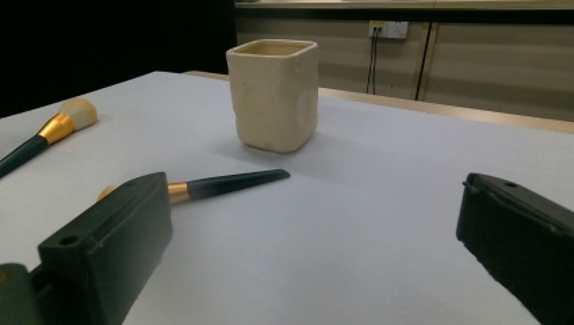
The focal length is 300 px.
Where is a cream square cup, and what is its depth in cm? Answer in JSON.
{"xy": [271, 64], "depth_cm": 27.7}
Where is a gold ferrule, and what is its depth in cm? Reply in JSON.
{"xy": [56, 129], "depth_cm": 37.8}
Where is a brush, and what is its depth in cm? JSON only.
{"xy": [76, 117], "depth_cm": 40.3}
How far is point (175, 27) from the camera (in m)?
1.142
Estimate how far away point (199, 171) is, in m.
0.313
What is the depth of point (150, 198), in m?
0.076
